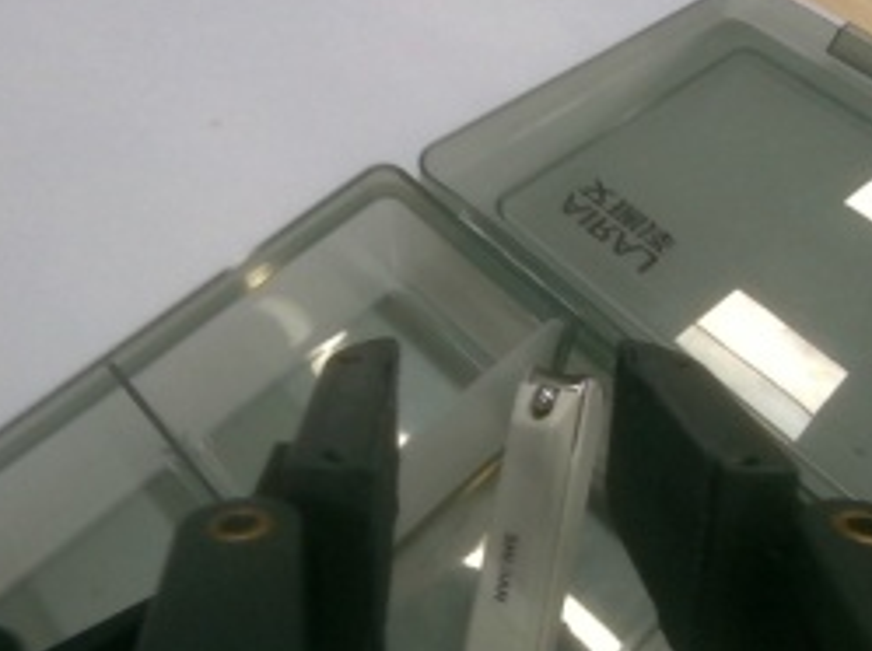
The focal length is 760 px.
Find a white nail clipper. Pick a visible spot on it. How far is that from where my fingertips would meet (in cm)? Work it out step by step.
Where the fingertips would meet: at (496, 394), depth ≈ 11.2 cm
White nail clipper: at (555, 442), depth ≈ 12.5 cm
Forward = object depth − fingertip depth = 12.5 − 11.2 = 1.3 cm
Right of the fingertips ≈ 1.1 cm
Down from the fingertips ≈ 0.9 cm
Straight-line distance = √(forward² + right² + down²) = √(1.3² + 1.1² + 0.9²) = 1.9 cm
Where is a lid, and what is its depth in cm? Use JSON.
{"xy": [800, 218], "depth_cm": 19.0}
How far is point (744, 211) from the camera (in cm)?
19.0
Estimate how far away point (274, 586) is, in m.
0.06
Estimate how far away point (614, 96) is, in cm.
19.1
